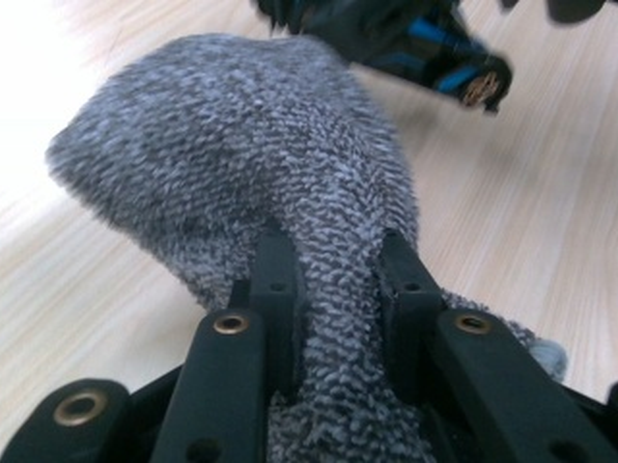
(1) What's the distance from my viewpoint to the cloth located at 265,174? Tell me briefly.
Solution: Approximately 9.4 cm.
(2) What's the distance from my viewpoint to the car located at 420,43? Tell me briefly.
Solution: Approximately 18.2 cm.
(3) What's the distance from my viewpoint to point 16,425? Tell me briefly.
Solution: Approximately 15.0 cm.
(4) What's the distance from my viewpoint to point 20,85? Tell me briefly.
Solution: Approximately 24.2 cm.
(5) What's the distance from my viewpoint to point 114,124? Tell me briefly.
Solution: Approximately 9.6 cm.
